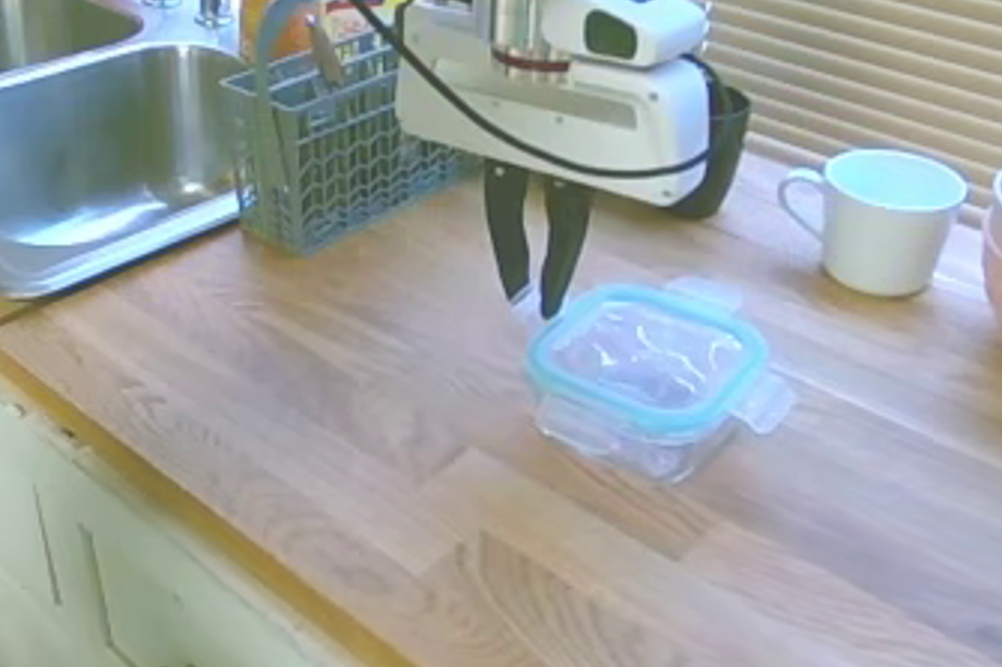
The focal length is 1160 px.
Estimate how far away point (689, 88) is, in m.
0.62
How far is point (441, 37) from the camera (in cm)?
69.8
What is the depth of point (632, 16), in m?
0.60
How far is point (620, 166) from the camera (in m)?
0.65
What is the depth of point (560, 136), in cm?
66.8
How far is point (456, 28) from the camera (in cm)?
69.0
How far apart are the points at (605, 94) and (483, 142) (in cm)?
9.3
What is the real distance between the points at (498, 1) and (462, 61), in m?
0.07
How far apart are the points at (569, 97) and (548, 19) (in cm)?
5.5
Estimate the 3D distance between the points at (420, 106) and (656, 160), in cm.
16.7
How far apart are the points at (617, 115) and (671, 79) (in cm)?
4.1
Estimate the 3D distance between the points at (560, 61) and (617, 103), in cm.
4.0
